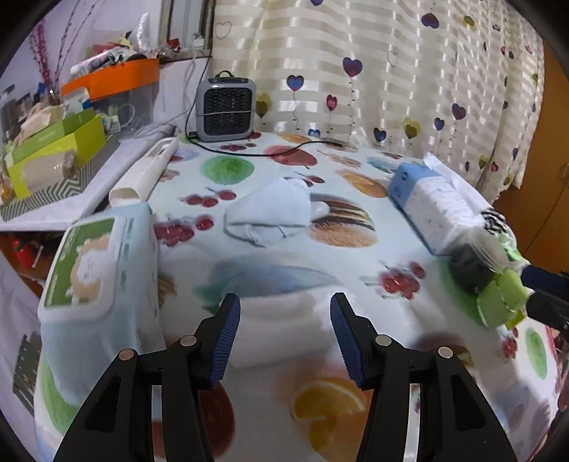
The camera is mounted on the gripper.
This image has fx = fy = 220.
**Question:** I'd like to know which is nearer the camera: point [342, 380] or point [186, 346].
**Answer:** point [186, 346]

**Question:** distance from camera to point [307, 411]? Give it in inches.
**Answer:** 4.4 in

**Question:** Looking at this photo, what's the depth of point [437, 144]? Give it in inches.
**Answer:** 23.2 in

